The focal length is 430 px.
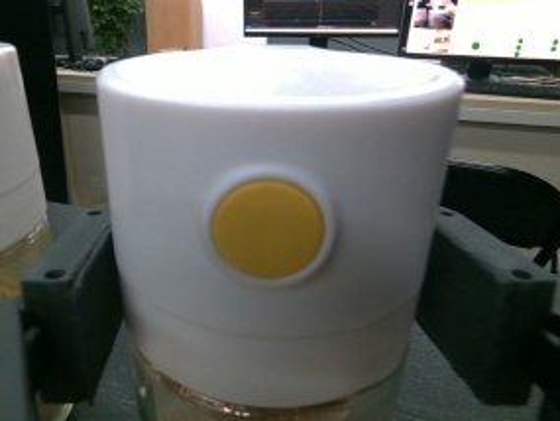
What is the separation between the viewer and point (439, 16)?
4.932ft

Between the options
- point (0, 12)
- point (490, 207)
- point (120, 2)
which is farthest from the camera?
point (120, 2)

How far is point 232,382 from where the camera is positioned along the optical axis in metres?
0.068

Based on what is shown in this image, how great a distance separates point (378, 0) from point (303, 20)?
0.899 ft

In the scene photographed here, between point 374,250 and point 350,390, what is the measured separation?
26 mm

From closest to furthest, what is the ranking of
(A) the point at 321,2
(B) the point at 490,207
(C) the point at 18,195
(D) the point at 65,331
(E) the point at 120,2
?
1. (D) the point at 65,331
2. (C) the point at 18,195
3. (B) the point at 490,207
4. (A) the point at 321,2
5. (E) the point at 120,2

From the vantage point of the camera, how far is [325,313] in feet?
0.209

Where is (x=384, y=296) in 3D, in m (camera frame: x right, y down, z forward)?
(0.016, 0.013, 0.068)

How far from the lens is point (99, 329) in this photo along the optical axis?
72 mm

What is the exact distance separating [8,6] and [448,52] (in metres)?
1.427

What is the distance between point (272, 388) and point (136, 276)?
0.092ft

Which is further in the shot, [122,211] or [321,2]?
[321,2]

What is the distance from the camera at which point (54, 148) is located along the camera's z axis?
1.295 m

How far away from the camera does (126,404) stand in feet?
0.519

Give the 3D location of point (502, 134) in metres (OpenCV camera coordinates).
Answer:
(0.663, -0.230, 1.369)

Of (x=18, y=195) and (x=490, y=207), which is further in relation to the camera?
(x=490, y=207)

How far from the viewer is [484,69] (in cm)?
158.2

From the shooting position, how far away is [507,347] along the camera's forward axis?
0.073 meters

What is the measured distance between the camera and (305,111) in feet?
0.167

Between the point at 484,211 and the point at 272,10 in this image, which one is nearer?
the point at 484,211

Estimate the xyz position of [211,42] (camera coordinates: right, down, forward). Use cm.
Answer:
(-72.6, -177.2, 439.3)

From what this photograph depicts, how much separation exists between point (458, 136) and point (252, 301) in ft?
4.798

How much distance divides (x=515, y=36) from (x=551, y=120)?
348mm
